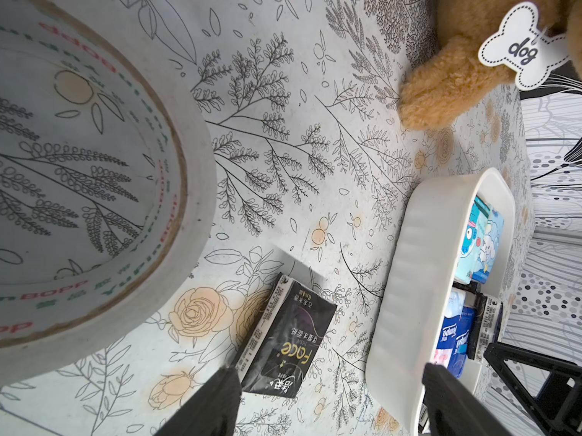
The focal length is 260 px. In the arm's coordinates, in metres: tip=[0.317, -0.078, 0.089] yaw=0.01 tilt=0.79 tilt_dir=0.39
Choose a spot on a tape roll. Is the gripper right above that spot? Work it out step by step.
Tape roll: at (200, 190)
Where the gripper would land: (232, 301)
Gap right in the picture ≈ -0.026 m
Gap up in the picture ≈ 0.064 m
Picture right, in the arm's axes = (cos(yaw), sin(yaw)) = (cos(0.01), sin(0.01)) = (1.000, 0.010)
Picture up, in the arm's axes = (-sin(yaw), cos(yaw)) = (-0.010, 1.000)
Move = gap right · picture right + gap up · picture up = -0.026 · (1.000, 0.010) + 0.064 · (-0.010, 1.000) = (-0.027, 0.064) m
Goal = tip + move = (0.317, -0.078) + (-0.027, 0.064) = (0.290, -0.014) m
Length of the move = √((-0.027)² + 0.064²) = 0.069 m
Lined up (within 0.02 m)? 0.069 ≥ 0.02, so no
